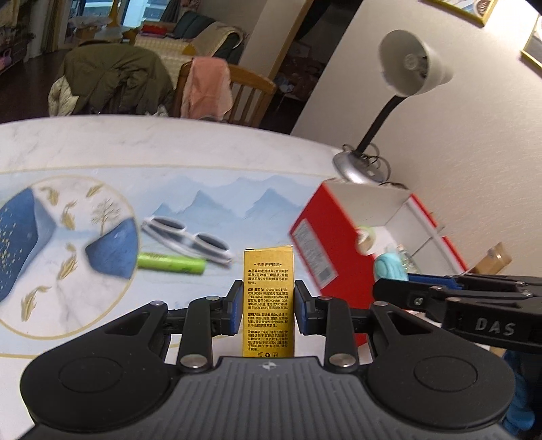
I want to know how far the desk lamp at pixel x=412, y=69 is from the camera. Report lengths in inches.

Roughly 14.9 in

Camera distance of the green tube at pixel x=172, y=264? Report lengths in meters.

Roughly 0.274 m

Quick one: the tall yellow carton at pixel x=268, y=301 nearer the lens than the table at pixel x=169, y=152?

Yes

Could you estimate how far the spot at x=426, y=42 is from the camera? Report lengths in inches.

Roughly 23.1 in

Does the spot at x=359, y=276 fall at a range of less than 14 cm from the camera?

No

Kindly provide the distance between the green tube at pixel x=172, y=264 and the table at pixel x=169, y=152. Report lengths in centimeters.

Roughly 24.5 cm

